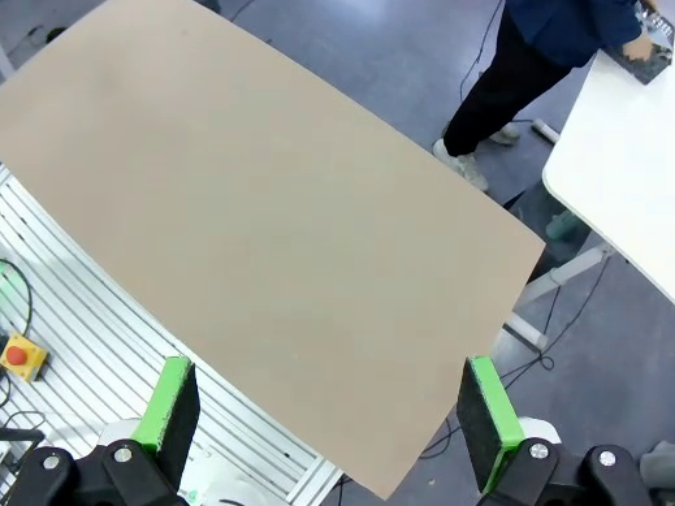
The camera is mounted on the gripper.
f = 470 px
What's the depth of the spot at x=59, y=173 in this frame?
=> The spot at x=59, y=173 sits about 817 mm away.
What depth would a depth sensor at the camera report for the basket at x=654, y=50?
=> 1096 mm.
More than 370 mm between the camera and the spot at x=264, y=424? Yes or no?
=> yes
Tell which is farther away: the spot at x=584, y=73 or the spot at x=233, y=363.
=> The spot at x=584, y=73 is further away.
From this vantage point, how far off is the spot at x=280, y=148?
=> 906 mm or so.
